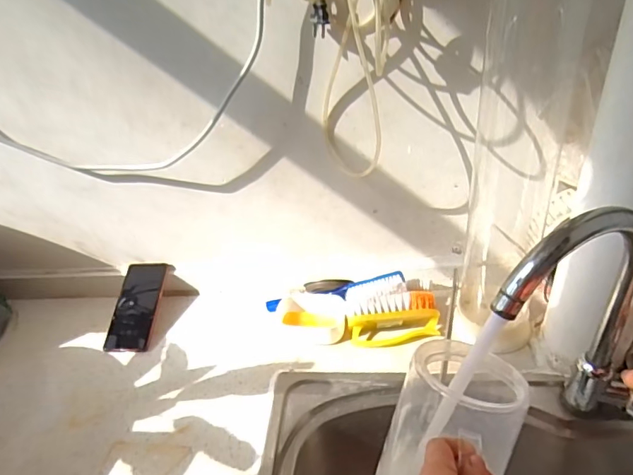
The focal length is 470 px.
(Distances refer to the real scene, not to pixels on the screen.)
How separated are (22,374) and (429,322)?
2.082 feet

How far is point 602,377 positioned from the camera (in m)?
0.541

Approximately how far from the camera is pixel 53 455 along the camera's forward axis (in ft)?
1.979

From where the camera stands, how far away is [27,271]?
0.831 metres

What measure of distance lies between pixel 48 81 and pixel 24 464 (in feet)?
1.690

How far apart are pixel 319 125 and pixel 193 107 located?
181mm

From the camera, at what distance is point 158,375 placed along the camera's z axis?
69.6cm

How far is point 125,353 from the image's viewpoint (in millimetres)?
734

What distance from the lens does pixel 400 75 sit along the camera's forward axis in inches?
24.37

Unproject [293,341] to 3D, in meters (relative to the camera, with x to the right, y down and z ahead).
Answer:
(-0.036, 0.160, 0.724)

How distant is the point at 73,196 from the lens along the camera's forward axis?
75.5 cm

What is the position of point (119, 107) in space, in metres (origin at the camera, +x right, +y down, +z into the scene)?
(-0.284, -0.187, 0.675)

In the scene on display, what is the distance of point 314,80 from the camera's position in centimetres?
63.1

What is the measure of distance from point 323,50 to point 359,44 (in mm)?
59

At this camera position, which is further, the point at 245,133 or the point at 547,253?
the point at 245,133

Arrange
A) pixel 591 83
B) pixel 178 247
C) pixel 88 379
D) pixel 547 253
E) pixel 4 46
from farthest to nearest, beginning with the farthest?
pixel 178 247 > pixel 88 379 > pixel 4 46 > pixel 591 83 > pixel 547 253

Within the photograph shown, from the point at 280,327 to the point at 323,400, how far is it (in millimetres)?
151

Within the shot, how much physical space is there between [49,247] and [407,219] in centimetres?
62.2

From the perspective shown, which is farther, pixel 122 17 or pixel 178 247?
pixel 178 247

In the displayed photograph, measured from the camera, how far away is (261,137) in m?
0.683

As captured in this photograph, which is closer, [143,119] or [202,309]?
[143,119]

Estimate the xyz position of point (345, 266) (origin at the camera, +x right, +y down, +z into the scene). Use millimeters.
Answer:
(50, 49, 795)

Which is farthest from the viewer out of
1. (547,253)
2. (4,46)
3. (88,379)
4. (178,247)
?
(178,247)
